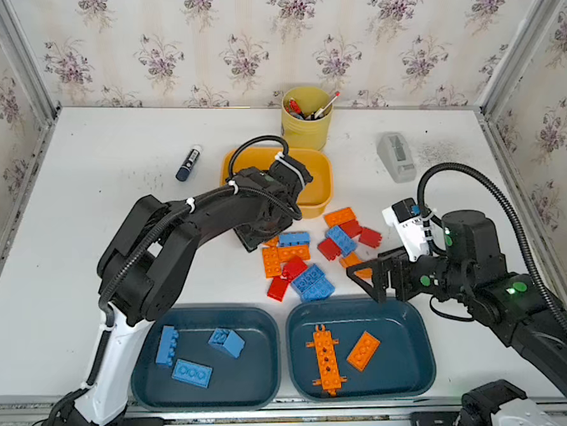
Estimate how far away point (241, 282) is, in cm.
91.4
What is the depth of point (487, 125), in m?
1.27
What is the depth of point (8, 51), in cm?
106.5
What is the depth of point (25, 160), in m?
1.16
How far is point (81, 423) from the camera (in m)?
0.63
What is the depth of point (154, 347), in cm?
80.9
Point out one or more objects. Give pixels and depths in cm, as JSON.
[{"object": "blue lego brick flat", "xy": [165, 357], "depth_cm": 79.8}, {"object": "blue sloped lego brick", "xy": [229, 340], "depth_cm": 81.4}, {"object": "blue lego brick", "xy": [195, 373], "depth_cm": 80.4}, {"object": "red lego left panel", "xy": [327, 247], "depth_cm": 97.0}, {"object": "red lego brick", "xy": [295, 266], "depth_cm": 93.3}, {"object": "large blue lego block", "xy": [310, 283], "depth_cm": 91.1}]
